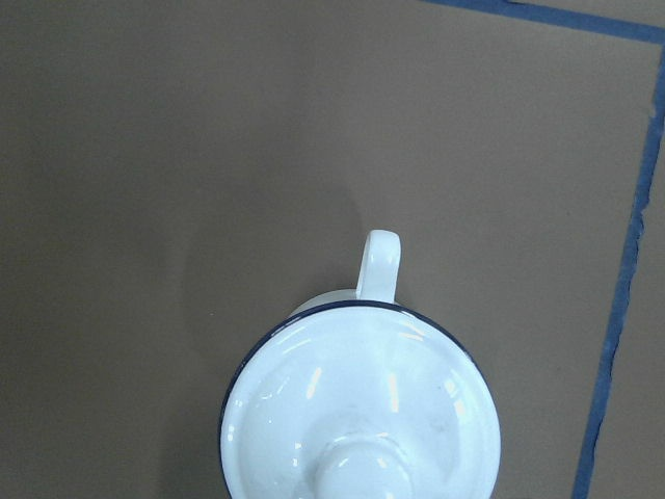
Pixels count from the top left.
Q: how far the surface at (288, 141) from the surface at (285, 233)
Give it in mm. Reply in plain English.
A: The distance separating the surface at (288, 141) and the surface at (285, 233) is roughly 54 millimetres.
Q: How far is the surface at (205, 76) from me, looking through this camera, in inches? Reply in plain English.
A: Measured from the camera, the surface at (205, 76) is 11.1 inches away.
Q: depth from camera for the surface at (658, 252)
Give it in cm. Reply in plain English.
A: Measured from the camera, the surface at (658, 252) is 28.3 centimetres away.
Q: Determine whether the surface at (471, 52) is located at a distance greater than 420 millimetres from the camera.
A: No.
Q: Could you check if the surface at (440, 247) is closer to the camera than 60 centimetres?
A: Yes.
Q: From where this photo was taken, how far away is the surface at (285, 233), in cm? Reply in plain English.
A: From the viewpoint of this photo, the surface at (285, 233) is 28.4 centimetres away.
